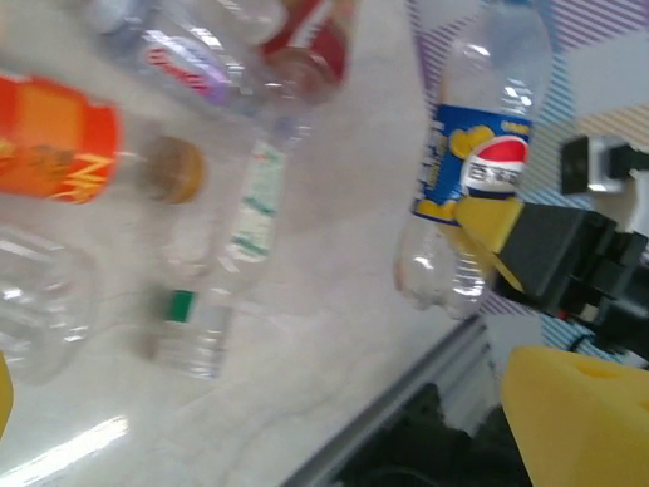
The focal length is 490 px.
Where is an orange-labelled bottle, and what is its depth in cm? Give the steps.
Position in the image: (28, 152)
Endpoints: (19, 194), (38, 77)
Size in pixels = sqrt((38 - 19)**2 + (194 - 77)**2) = 119 px
Physical size ~ 5.3 cm
Depth = focal length * physical size / size in pixels = 490 * 5.3 / 119 = 21.8 cm
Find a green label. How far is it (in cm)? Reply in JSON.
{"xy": [257, 201], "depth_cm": 31.0}
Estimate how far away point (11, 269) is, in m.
0.253
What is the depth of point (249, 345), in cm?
36.9
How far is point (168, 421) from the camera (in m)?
0.308
